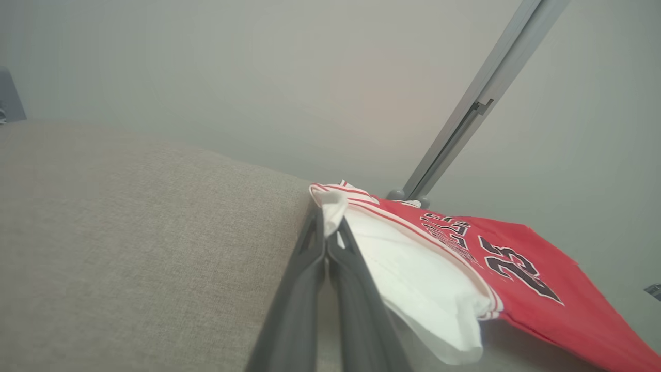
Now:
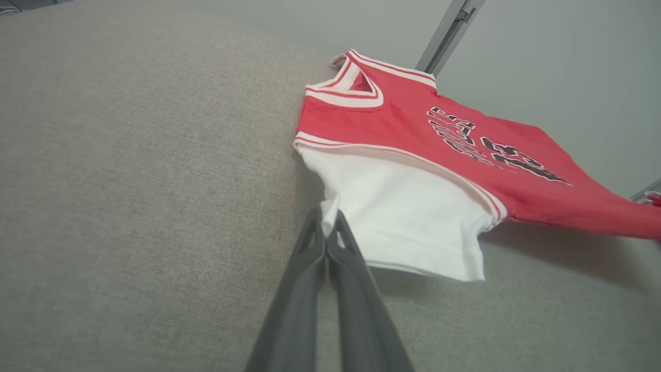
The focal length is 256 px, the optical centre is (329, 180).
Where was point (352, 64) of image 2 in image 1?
hidden
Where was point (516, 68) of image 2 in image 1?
[540, 163]
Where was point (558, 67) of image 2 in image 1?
[589, 161]
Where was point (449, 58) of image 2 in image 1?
[461, 152]
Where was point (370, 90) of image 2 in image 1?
hidden
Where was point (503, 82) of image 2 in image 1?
[525, 177]
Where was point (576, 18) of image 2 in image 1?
[610, 111]
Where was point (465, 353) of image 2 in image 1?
out of view
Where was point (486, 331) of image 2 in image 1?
out of view
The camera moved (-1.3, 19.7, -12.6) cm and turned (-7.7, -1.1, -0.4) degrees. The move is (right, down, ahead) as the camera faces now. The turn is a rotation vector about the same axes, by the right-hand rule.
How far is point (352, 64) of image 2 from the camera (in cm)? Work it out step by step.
Same point in image 1: hidden, so can't triangulate
Estimated depth: about 33.4 cm
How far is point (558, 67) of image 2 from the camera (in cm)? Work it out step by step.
Same point in image 1: (589, 161)
Lens distortion: too large to triangulate
Estimated depth: about 67.6 cm
